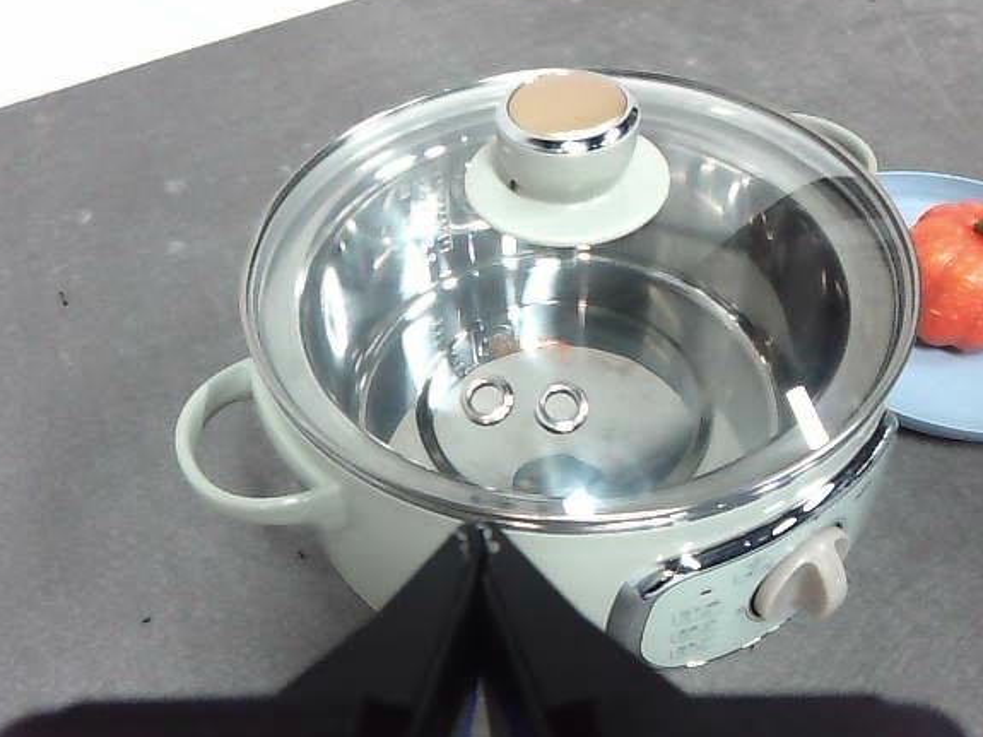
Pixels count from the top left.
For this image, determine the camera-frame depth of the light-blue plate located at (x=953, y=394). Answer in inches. roughly 15.8 inches
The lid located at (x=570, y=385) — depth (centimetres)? roughly 36.9 centimetres
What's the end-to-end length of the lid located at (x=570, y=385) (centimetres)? roughly 23.4 centimetres
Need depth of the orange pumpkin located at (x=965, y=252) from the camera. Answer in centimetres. roughly 38.6 centimetres
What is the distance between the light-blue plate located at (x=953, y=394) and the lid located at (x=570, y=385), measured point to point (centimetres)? roughly 20.2 centimetres
